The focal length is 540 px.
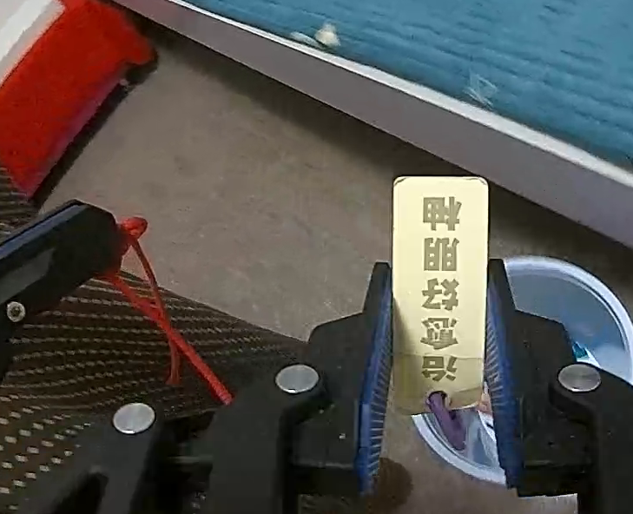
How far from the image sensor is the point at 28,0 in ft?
4.62

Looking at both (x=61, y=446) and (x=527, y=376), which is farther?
(x=61, y=446)

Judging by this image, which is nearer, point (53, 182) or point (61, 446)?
point (61, 446)

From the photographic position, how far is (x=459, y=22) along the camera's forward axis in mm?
505

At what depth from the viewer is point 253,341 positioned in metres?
0.61

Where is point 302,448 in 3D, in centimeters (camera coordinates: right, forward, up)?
(-0.3, 7.8, -2.9)

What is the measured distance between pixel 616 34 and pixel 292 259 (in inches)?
28.74

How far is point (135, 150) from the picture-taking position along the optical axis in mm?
1403

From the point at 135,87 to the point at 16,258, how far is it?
1591 mm

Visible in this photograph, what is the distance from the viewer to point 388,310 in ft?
0.36

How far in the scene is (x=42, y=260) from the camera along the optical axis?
0.12 metres

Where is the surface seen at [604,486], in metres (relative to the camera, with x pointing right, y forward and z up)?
(0.035, 0.058, -0.032)

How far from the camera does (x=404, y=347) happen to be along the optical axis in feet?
0.38

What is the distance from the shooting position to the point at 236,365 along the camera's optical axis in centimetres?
57.5

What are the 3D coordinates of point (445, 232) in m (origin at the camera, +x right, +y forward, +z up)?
(0.027, 0.111, 0.005)

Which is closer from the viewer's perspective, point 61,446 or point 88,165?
point 61,446

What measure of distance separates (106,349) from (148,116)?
1.17 metres

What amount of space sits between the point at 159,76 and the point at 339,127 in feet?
2.36

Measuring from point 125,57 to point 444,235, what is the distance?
1.58m

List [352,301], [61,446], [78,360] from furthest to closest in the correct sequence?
[352,301] → [78,360] → [61,446]

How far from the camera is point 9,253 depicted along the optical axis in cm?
12.3

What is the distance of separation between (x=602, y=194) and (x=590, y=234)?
0.38 meters

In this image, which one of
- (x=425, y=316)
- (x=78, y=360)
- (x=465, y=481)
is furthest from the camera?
(x=465, y=481)
